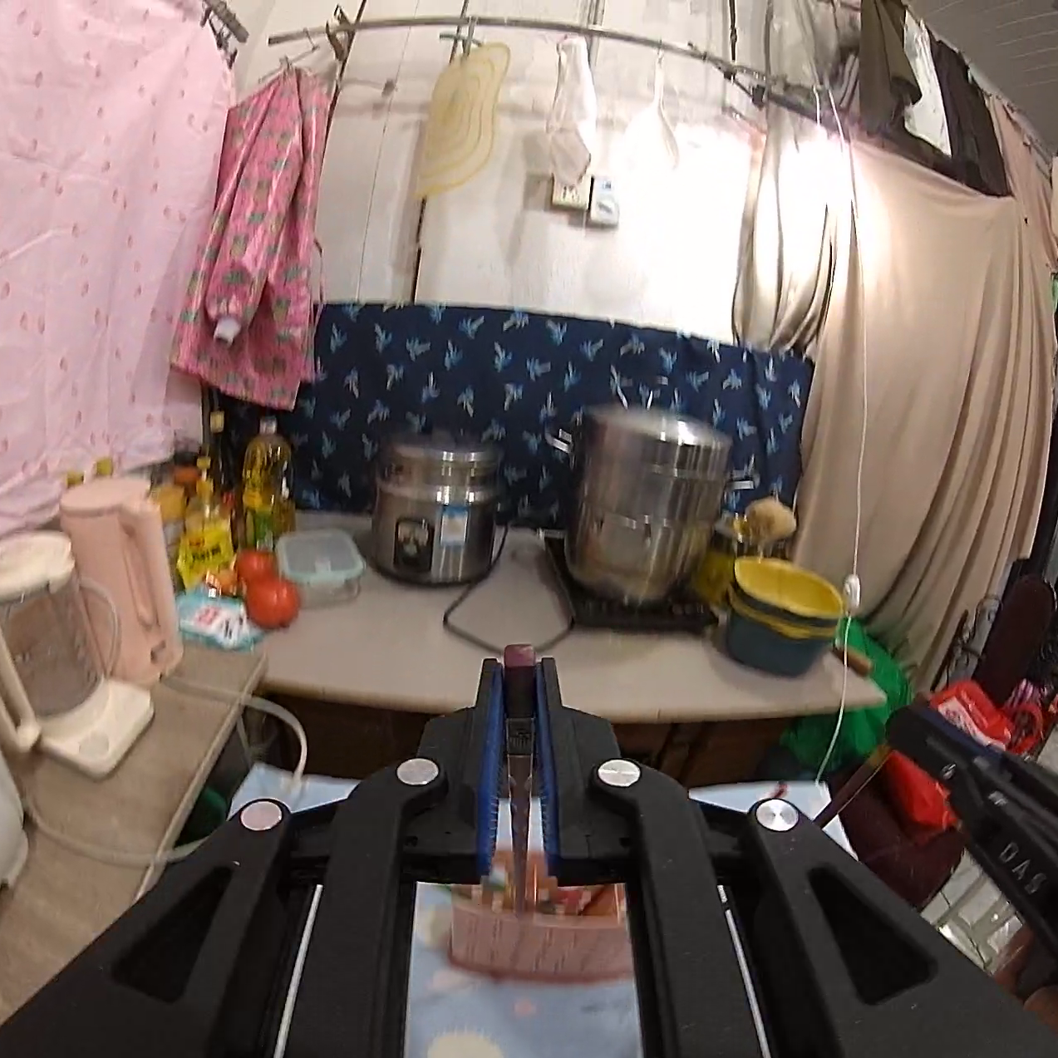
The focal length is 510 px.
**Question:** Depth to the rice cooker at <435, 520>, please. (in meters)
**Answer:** 0.879 meters

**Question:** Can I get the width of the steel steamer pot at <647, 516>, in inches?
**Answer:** 10.1 inches

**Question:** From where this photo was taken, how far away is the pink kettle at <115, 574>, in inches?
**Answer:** 17.7 inches

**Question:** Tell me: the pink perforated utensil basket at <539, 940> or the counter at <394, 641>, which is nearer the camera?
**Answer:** the pink perforated utensil basket

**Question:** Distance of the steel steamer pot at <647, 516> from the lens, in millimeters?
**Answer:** 809 millimeters

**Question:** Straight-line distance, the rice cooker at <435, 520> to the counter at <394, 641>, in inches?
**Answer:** 8.9 inches

